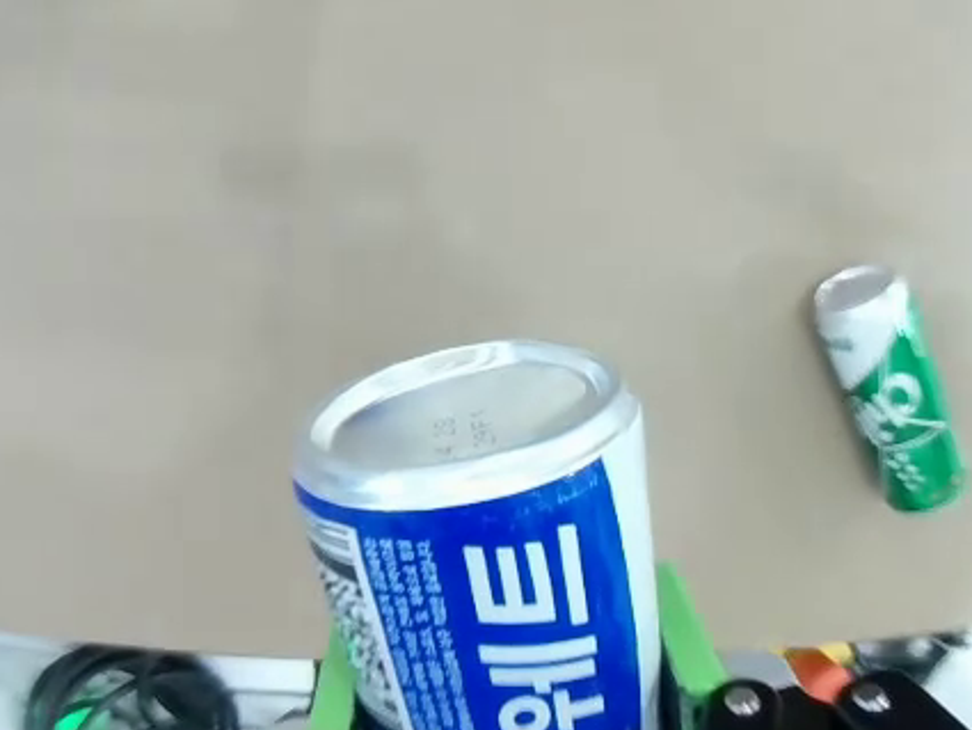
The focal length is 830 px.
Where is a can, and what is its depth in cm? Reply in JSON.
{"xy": [472, 483], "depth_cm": 9.7}
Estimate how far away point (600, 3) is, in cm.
35.4
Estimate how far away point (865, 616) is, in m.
0.495
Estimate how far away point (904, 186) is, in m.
0.429
